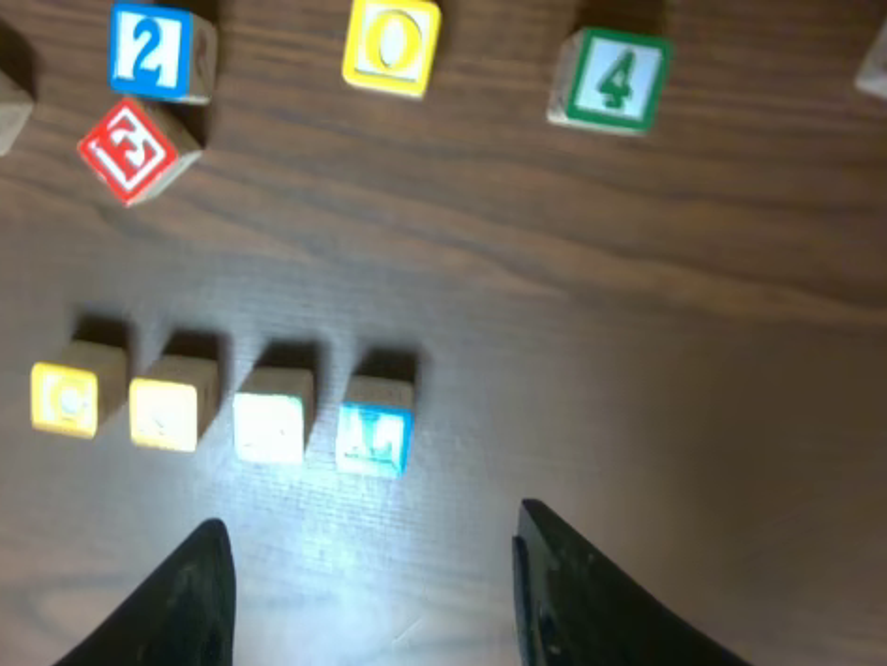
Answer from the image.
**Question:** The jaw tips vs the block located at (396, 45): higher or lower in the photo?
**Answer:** The jaw tips are lower in the photo.

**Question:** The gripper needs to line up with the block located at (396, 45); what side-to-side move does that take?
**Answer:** Should be 0.013 m to the right.

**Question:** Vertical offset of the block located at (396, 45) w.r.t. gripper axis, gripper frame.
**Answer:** Just 0.075 m up.

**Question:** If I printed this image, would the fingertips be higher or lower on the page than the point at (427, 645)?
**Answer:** The fingertips are higher in the image.

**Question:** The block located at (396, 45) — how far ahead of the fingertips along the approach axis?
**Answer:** Estimated 0.160 m.

